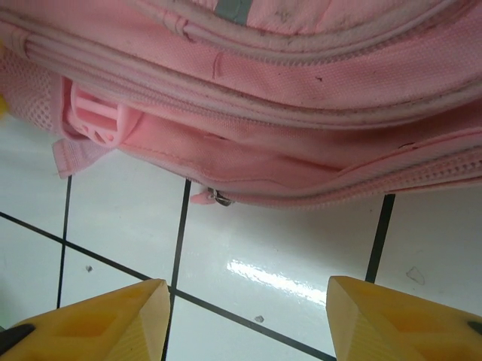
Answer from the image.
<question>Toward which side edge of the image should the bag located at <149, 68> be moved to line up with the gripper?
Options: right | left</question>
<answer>right</answer>
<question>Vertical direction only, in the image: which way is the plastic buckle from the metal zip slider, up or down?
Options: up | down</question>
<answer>up</answer>
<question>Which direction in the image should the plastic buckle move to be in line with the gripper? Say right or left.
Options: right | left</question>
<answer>right</answer>
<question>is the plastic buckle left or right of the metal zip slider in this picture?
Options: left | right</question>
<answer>left</answer>
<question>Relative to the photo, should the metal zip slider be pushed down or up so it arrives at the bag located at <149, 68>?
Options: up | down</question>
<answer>up</answer>
